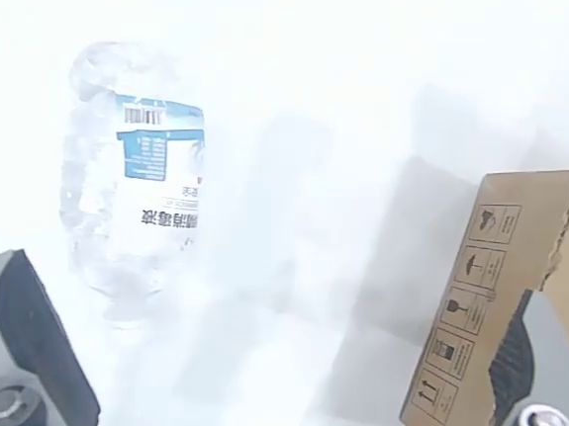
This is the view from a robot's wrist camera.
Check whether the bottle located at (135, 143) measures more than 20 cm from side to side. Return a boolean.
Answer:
False
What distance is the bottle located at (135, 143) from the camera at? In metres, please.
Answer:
0.259 m
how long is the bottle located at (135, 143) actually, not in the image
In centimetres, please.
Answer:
17.9 cm
